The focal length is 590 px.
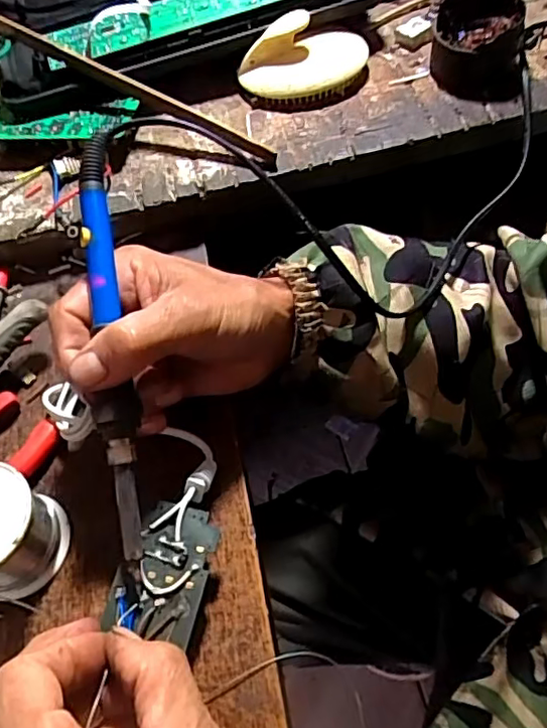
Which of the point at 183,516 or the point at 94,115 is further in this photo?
the point at 94,115

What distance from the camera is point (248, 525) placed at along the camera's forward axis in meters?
0.30

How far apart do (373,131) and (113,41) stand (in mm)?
198

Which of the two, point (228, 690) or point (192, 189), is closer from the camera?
point (228, 690)

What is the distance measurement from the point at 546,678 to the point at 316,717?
603mm

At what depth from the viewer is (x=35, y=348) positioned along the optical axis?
0.37 m

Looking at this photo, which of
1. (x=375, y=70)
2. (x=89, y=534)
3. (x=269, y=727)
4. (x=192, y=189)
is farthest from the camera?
(x=375, y=70)

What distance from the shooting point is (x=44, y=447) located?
32.6cm

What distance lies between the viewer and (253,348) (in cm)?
31.0

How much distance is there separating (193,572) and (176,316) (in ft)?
0.38

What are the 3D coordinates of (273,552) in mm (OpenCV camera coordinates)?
(0, 191, 608)

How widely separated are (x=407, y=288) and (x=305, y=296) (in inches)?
2.68

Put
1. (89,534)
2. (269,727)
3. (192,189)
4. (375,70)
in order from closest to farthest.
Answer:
(269,727), (89,534), (192,189), (375,70)

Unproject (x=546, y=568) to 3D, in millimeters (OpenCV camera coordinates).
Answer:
(205, 153, 446)

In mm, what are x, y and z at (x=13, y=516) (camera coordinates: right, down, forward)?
(-115, 67, 266)

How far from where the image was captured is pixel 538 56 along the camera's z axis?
0.42 metres

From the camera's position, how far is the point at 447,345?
0.35 metres

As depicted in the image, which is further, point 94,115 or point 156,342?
point 94,115

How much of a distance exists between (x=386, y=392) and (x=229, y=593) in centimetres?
13.6

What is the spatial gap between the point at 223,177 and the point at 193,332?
16.0cm

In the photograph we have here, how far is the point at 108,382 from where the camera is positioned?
0.862ft

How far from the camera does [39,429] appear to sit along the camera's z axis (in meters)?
0.33

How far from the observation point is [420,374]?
354 millimetres
